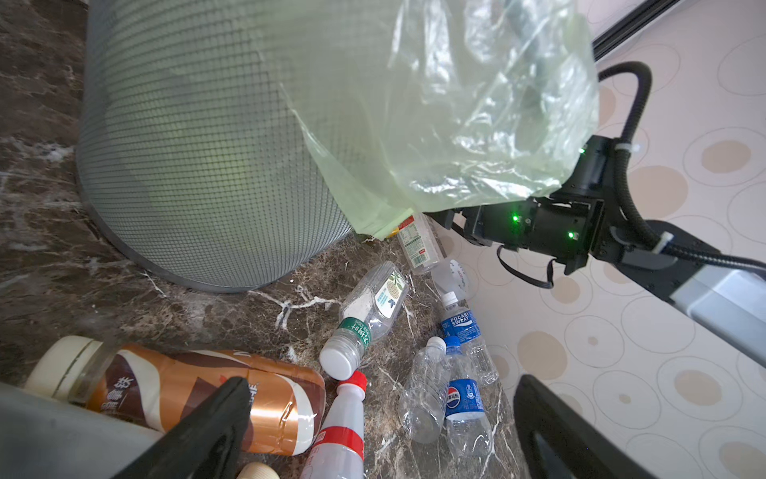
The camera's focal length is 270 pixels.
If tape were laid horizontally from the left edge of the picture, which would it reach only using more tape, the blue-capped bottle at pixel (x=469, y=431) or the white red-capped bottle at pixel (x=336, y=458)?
the blue-capped bottle
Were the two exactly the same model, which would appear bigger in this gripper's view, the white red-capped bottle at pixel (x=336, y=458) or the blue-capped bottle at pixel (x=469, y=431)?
the white red-capped bottle
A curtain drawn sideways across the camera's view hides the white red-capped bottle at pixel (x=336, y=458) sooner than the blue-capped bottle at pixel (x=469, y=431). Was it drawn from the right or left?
left
